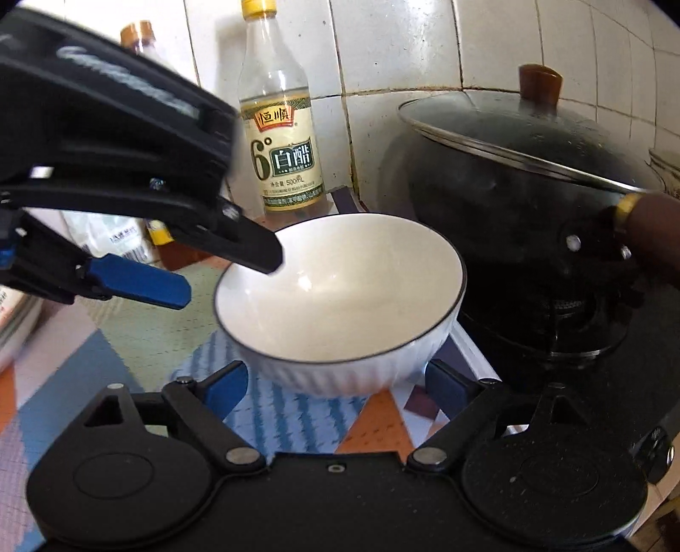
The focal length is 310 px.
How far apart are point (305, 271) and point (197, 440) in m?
0.14

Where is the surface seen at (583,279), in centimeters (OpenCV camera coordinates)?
(15.7, -0.9, 15.4)

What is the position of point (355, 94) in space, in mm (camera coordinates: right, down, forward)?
(24, -227, 307)

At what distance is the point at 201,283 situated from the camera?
0.27 m

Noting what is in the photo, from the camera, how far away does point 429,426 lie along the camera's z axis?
13.7 cm

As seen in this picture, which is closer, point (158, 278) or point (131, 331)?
point (158, 278)

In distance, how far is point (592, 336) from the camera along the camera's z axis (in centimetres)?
20.1

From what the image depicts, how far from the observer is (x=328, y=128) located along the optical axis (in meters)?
0.33

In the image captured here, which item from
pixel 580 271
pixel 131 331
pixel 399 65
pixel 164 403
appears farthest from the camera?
pixel 399 65

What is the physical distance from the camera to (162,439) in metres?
0.06

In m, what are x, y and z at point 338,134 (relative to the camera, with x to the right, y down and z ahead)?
(0.004, -0.183, 0.332)

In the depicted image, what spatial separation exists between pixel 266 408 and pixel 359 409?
0.05 metres

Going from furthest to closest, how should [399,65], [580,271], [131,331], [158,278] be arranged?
[399,65] → [131,331] → [580,271] → [158,278]

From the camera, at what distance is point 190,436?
0.06 m

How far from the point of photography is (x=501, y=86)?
0.32 metres

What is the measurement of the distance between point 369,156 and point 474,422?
0.35m

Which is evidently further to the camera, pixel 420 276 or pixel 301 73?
pixel 301 73

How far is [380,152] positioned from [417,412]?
12.25 inches

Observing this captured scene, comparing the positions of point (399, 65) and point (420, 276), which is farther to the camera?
point (399, 65)

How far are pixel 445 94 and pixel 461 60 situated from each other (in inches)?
3.07

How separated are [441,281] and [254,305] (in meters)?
0.10

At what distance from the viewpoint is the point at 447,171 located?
19.5 centimetres

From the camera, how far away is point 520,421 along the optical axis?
77 mm
